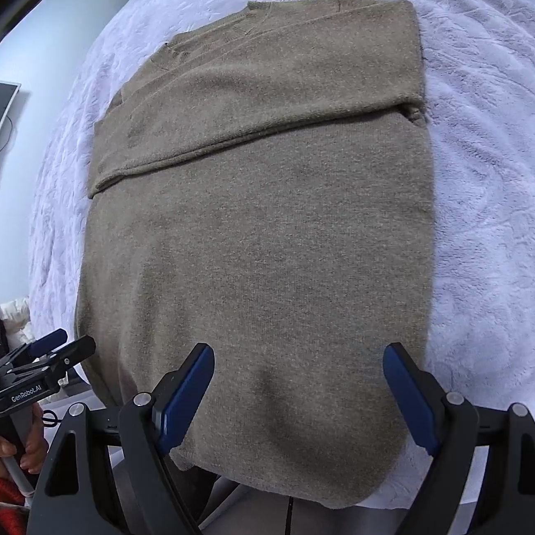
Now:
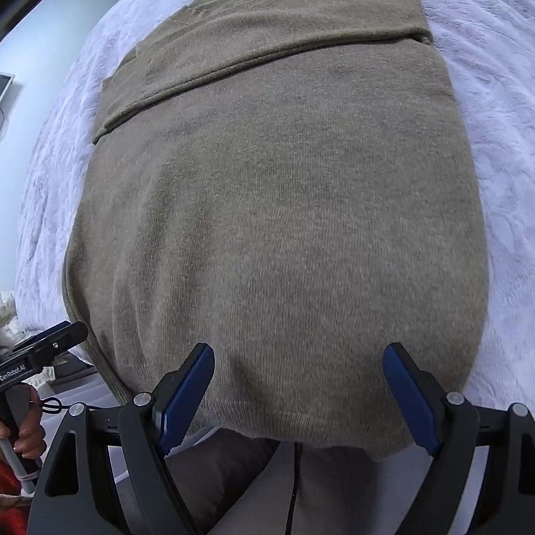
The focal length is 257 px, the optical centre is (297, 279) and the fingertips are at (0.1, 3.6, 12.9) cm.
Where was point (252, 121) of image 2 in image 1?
[216, 234]
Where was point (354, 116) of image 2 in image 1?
[311, 244]
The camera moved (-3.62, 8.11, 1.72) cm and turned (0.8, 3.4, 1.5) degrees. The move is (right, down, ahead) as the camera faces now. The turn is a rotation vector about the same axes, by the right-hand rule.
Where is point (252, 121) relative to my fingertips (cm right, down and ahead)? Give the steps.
Match in image 1: (216, 234)
Lens distortion: too large to triangulate
Estimated depth: about 15.2 cm
Right of the camera: about -3.2 cm
Down from the camera: about -11.1 cm
From the fingertips = (right, down, depth) - fingertips = (-3.2, -11.1, 15.2) - (0.1, 3.6, 12.9) = (-3.3, -14.7, 2.3) cm
Between the fingers? no
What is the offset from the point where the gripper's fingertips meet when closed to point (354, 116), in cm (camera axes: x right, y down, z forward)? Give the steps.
Match in image 1: (311, 244)
Lens distortion: too large to triangulate
Estimated depth: about 13.0 cm
Right of the camera: about 3.4 cm
Down from the camera: about -9.9 cm
From the fingertips = (right, down, depth) - fingertips = (3.4, -9.9, 13.0) - (0.1, 3.6, 12.9) = (3.3, -13.5, 0.1) cm
Between the fingers? no
